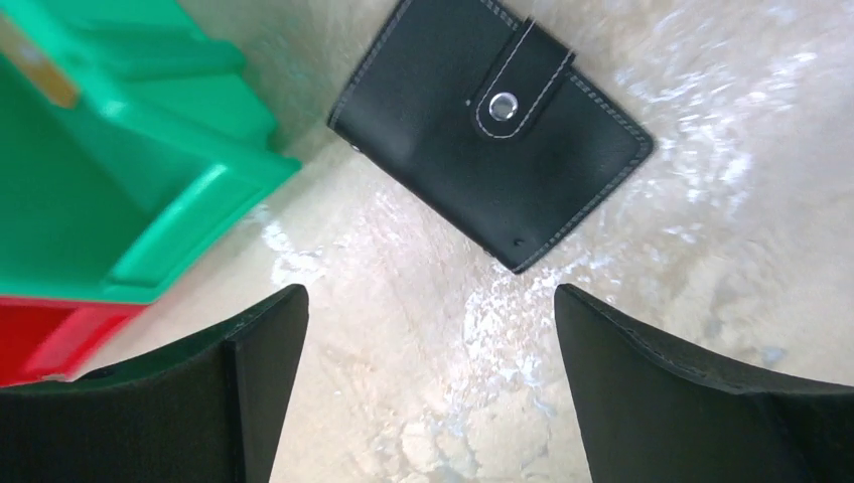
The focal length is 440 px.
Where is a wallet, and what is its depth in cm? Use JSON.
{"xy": [469, 111], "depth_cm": 16.0}
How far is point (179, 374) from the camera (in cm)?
7.6
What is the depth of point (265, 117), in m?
0.191
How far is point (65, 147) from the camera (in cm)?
21.2
